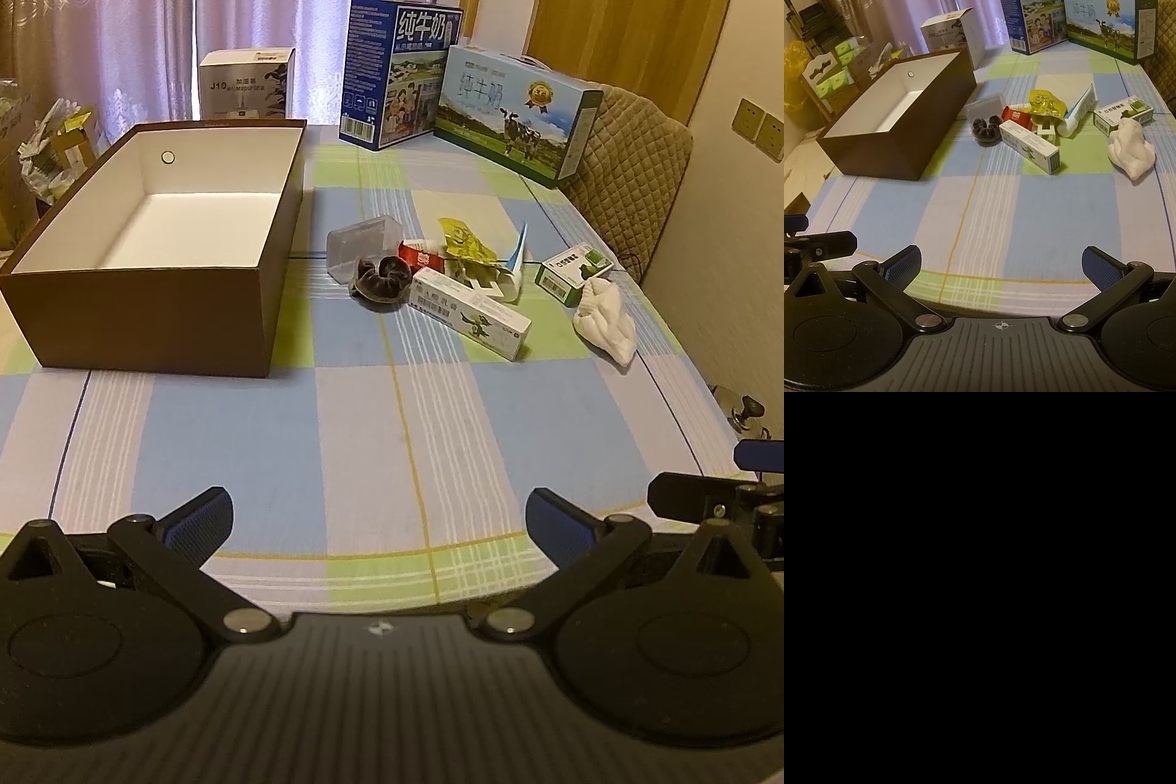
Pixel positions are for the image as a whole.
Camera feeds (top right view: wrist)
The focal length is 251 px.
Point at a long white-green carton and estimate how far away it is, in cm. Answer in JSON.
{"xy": [1030, 146], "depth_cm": 38.1}
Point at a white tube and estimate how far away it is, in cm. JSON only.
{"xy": [1079, 110], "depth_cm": 43.6}
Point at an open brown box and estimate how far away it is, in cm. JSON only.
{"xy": [908, 137], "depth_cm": 39.4}
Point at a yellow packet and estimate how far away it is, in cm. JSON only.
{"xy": [1044, 102], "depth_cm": 44.1}
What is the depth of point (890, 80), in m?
0.613
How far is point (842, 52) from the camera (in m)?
1.214
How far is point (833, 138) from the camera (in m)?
0.397
